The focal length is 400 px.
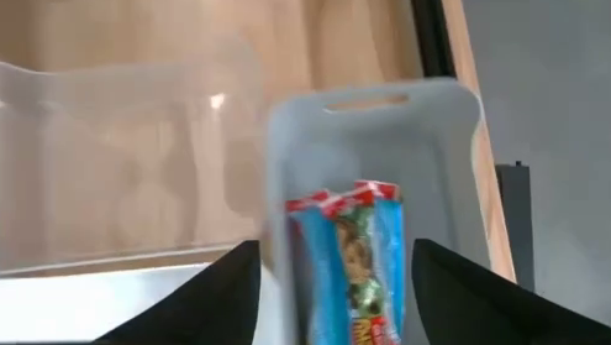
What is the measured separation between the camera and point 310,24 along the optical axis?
0.352 metres

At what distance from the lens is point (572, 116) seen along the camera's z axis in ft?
3.930

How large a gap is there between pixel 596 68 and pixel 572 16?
7.19 inches

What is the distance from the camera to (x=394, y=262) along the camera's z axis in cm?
28.0

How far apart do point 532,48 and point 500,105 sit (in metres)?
0.218

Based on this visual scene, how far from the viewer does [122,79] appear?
341 mm

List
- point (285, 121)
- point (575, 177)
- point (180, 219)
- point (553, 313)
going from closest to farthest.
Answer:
point (553, 313) < point (285, 121) < point (180, 219) < point (575, 177)

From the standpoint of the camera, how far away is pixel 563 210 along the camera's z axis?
1.138m

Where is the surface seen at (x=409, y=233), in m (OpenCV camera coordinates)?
(0.081, 0.047, 0.312)

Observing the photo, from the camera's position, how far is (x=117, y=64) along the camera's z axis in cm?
34.4

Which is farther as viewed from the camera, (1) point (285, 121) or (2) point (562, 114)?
(2) point (562, 114)

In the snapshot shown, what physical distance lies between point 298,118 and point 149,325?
0.721 feet

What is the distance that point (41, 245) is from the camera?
0.309 meters

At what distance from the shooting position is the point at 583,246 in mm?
1116

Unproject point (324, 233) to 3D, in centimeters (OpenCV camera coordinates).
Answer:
(1.3, 4.3, 28.6)

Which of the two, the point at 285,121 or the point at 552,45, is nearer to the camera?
the point at 285,121

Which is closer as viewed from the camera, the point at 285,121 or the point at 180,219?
the point at 285,121

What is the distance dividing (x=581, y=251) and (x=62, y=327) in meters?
1.263

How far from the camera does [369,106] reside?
0.899 ft

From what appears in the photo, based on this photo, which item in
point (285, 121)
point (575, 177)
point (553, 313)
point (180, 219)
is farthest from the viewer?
point (575, 177)

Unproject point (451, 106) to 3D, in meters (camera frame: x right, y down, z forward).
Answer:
(0.098, -0.044, 0.272)

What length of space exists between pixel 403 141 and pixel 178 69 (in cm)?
19.8

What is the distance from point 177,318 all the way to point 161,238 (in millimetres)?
269
